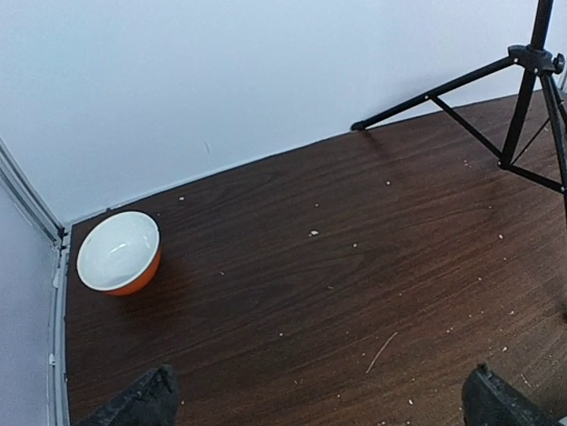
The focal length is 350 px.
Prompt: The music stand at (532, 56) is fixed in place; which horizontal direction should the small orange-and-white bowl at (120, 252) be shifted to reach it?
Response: right

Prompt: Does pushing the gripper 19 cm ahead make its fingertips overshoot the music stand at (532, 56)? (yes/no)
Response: No

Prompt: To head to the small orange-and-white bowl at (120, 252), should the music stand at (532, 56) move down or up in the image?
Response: down

